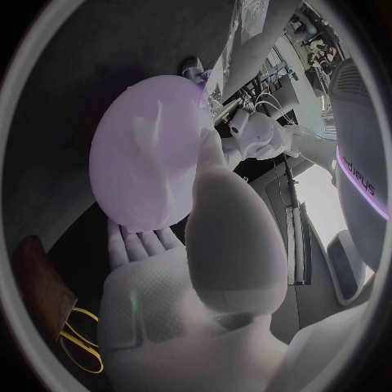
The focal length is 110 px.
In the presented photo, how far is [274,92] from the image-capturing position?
0.83 metres

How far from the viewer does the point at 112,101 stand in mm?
86

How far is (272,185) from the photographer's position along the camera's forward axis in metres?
1.97

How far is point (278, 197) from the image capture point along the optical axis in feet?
5.61

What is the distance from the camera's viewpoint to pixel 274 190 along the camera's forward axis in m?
1.89

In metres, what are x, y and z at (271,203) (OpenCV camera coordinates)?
(1.488, 0.116, 1.763)

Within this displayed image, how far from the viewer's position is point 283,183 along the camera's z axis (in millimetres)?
1758

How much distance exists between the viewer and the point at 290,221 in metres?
0.46

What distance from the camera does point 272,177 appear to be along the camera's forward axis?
2081 mm

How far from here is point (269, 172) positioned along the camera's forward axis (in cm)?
227.2
